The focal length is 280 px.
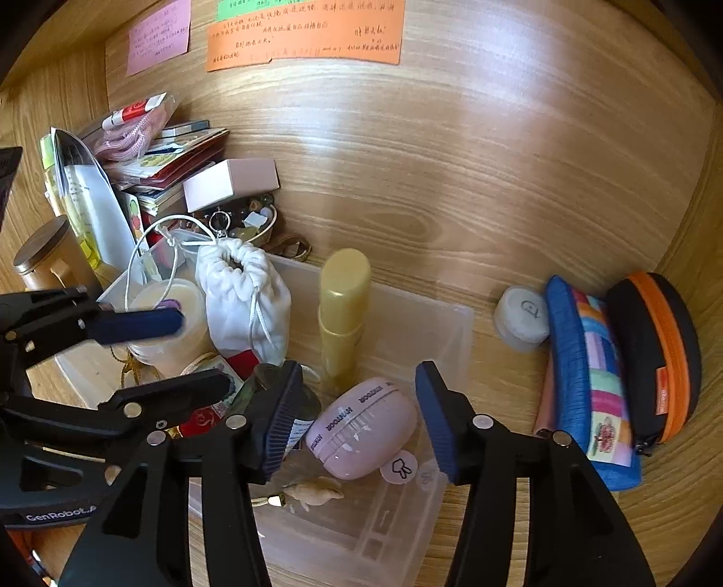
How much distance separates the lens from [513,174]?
194 mm

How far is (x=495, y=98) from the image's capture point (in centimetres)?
15.6

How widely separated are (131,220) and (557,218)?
42.1 cm

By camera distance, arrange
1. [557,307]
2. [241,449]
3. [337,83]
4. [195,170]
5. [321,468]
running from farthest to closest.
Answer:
[195,170] > [557,307] > [337,83] > [321,468] > [241,449]

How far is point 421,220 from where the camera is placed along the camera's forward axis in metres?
0.255

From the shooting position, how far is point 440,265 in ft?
0.920

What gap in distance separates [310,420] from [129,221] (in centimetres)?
27.6

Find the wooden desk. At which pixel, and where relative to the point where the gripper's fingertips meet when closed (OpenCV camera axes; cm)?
(452, 217), offset (8.8, -11.4, 11.3)

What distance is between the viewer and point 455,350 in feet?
0.523

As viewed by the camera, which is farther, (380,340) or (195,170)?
(195,170)

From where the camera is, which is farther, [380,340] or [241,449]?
[380,340]

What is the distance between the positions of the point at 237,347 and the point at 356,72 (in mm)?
234

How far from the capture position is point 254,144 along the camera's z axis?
9.84 inches

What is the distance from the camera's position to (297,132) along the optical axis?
0.230m

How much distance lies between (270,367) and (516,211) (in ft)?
0.771

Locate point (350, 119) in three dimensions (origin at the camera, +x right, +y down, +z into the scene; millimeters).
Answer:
(-6, -159, 209)

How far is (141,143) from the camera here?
0.596ft

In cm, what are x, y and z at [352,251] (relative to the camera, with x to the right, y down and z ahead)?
(-0.3, -2.6, 14.5)
